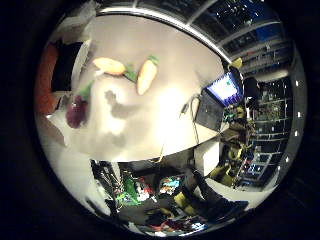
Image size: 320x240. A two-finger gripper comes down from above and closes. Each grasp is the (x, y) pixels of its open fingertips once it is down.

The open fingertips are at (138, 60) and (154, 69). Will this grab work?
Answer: No

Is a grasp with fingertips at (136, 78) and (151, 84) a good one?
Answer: Yes

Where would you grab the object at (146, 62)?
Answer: [[140, 67], [153, 81]]

